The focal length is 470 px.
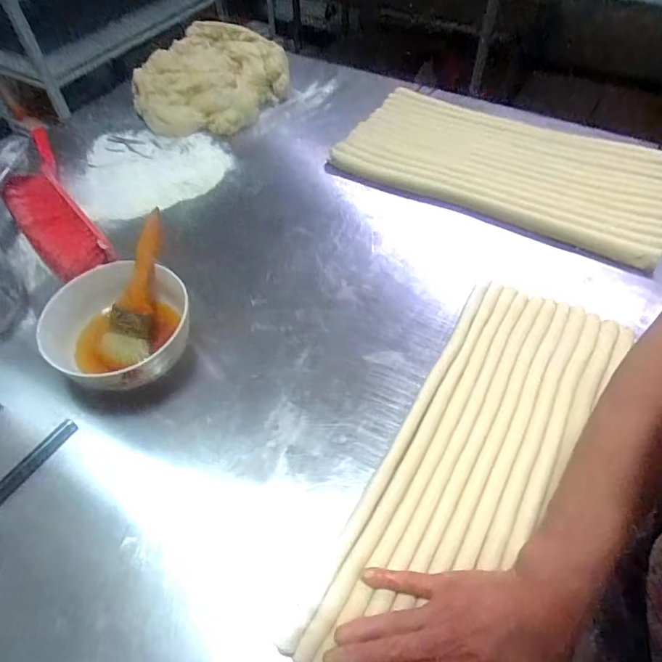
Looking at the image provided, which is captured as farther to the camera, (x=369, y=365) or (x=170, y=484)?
(x=369, y=365)

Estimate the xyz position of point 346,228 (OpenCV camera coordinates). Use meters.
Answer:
(0.023, -0.148, 0.684)

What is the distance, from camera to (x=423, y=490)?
46.3cm

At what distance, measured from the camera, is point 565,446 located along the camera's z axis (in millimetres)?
483

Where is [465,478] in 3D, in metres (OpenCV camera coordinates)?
(0.134, 0.147, 0.471)

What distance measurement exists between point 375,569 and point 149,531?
211 millimetres

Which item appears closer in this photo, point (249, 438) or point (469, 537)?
point (469, 537)

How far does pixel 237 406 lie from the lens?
0.518 metres

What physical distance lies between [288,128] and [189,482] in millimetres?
643

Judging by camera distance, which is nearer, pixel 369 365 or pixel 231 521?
pixel 231 521

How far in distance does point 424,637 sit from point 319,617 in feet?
0.272

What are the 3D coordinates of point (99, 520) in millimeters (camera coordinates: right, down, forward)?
(-219, 180, 449)

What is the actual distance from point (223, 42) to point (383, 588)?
92.9 centimetres

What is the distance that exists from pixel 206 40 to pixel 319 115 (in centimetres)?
25.6

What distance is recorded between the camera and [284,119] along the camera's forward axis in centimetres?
85.5

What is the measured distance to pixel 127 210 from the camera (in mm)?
738

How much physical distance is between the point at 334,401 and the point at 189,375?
0.169 m

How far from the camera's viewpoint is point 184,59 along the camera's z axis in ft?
2.773

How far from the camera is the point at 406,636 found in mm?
357

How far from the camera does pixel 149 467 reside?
47.6 centimetres

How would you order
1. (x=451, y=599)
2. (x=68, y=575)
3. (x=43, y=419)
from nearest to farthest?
1. (x=451, y=599)
2. (x=68, y=575)
3. (x=43, y=419)

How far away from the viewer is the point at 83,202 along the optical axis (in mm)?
717

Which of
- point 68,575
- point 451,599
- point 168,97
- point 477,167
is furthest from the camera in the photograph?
point 168,97
